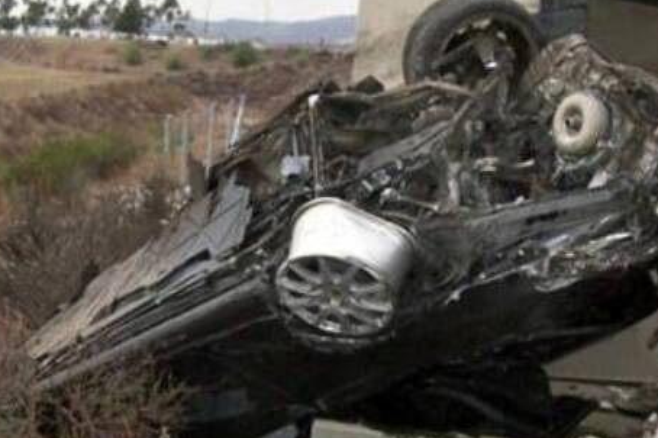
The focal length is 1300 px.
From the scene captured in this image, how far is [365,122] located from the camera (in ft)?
20.4

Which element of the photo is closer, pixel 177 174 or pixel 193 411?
pixel 193 411

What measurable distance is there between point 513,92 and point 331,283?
158cm

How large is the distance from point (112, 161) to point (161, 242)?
74.5 ft

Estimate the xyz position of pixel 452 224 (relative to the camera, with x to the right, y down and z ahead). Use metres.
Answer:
(0.52, 0.02, 5.46)

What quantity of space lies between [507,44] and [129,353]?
2682 millimetres

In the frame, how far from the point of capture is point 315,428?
20.5 ft

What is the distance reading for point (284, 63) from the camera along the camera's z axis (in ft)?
239

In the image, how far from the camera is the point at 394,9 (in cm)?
842

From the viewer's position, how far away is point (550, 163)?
18.9 ft

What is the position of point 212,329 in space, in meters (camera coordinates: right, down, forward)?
(-0.52, 0.49, 5.79)

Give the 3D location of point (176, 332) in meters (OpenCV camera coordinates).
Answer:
(-0.69, 0.51, 5.89)

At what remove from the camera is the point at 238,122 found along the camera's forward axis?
1143 centimetres

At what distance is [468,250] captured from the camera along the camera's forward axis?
544 cm

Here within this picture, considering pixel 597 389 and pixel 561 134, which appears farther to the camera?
pixel 597 389

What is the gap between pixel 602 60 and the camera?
589 centimetres

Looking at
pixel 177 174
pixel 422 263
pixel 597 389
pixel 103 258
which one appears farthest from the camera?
pixel 177 174

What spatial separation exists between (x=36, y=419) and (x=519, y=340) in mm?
2237

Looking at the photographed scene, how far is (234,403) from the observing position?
6228 mm

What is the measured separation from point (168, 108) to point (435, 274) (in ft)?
166

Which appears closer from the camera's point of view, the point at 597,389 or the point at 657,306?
the point at 657,306

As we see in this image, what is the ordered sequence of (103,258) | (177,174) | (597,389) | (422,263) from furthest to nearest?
1. (177,174)
2. (103,258)
3. (597,389)
4. (422,263)

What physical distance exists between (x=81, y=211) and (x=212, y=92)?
5061cm
